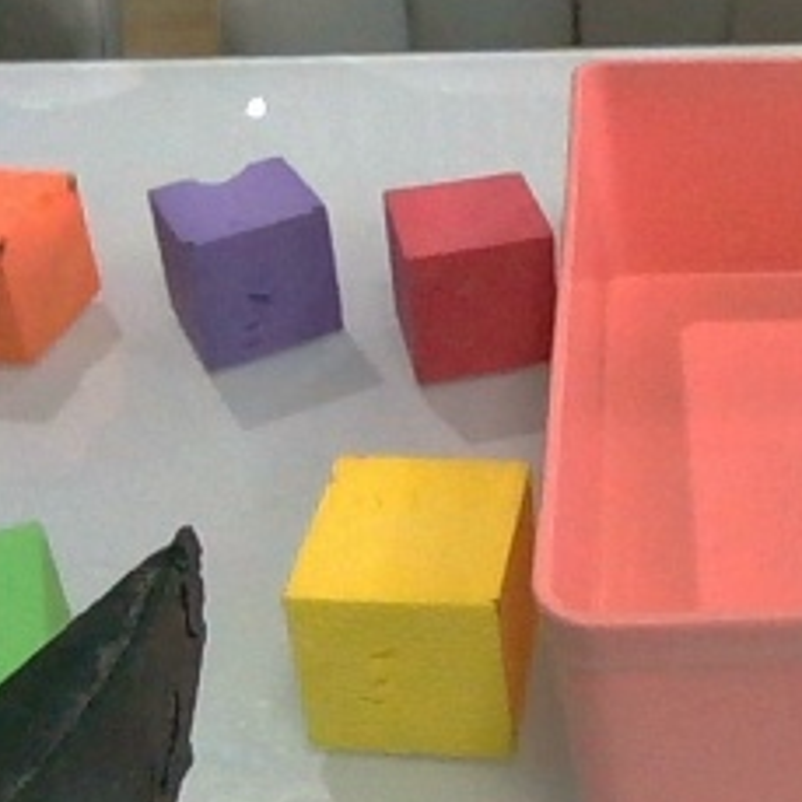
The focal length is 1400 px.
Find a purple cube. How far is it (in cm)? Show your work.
Pixel: (246, 253)
Edges: (229, 180), (272, 349)
Size in the image = √((272 − 229)² + (349 − 180)²) = 174 px
Real size ≈ 7.3 cm
Distance = focal length × real size / size in the image = 1400 × 7.3 / 174 = 58.7 cm
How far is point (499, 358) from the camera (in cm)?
56.8
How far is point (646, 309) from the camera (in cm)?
60.6
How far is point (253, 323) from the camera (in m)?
0.573
